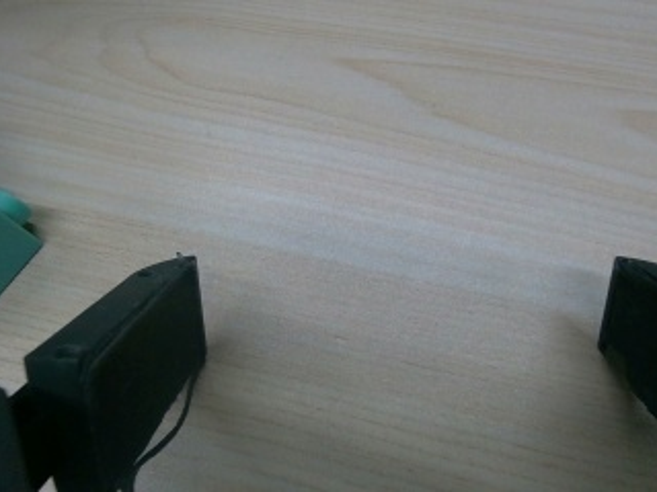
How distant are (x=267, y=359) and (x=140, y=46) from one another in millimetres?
117

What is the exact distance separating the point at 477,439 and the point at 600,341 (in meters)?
0.036

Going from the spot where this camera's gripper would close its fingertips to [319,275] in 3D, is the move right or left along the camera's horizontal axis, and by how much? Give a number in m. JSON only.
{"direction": "left", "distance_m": 0.019}

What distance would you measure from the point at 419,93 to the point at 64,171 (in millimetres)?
105

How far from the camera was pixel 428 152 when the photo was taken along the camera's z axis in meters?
0.123

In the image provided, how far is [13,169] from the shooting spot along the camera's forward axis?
0.130 meters

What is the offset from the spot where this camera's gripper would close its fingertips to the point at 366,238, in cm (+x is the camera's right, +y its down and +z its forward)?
(-0.7, -1.0, 0.1)

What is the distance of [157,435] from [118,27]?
13.6 cm

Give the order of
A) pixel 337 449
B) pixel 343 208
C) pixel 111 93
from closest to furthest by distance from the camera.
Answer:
pixel 337 449 → pixel 343 208 → pixel 111 93

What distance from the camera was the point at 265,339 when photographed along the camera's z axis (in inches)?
4.00

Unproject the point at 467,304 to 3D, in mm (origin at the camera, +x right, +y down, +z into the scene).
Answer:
(32, 14, 102)

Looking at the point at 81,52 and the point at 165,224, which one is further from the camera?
the point at 81,52

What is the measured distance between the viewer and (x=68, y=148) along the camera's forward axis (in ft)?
0.435

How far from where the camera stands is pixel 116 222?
119mm

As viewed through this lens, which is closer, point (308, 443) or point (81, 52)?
point (308, 443)

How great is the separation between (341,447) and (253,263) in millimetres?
47

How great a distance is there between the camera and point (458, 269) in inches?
4.18

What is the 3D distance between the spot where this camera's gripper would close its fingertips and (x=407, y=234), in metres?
0.012

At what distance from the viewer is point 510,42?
0.470 feet

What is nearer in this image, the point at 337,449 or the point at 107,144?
the point at 337,449

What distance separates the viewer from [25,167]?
130mm

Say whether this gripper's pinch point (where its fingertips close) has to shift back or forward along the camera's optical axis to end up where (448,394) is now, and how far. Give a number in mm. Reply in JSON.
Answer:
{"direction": "back", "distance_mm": 19}

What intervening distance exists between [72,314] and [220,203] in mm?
43

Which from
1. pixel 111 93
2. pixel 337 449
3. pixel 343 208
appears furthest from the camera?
pixel 111 93

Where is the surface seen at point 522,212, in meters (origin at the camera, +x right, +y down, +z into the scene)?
(0.051, -0.009, 0.112)

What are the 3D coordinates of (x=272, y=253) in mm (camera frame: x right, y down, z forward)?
(-14, 2, 112)

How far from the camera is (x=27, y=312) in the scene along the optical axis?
0.356ft
